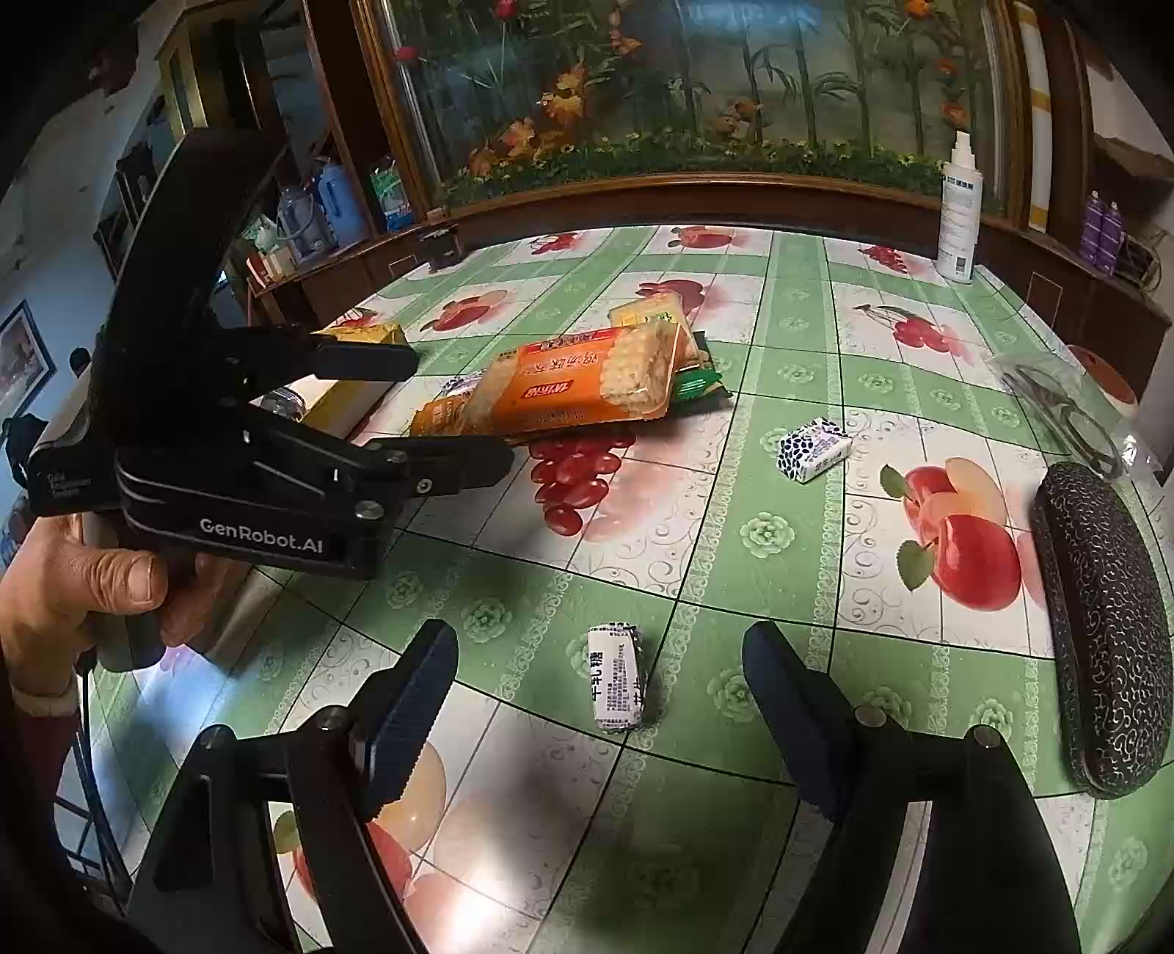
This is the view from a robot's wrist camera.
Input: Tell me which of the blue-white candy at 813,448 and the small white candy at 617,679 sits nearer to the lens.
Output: the small white candy
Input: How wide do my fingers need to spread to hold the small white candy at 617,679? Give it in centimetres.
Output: 1.7 cm
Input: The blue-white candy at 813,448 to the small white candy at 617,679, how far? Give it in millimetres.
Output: 131 mm
